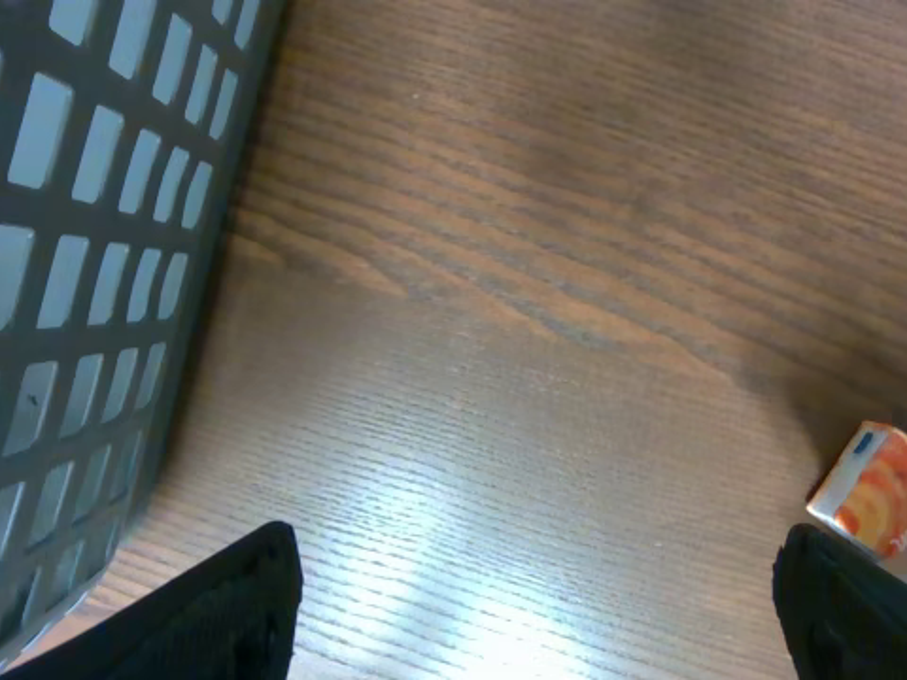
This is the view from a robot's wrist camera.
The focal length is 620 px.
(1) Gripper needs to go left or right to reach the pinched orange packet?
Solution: Right.
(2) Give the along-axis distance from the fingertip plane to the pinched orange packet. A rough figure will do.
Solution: Roughly 14 cm.
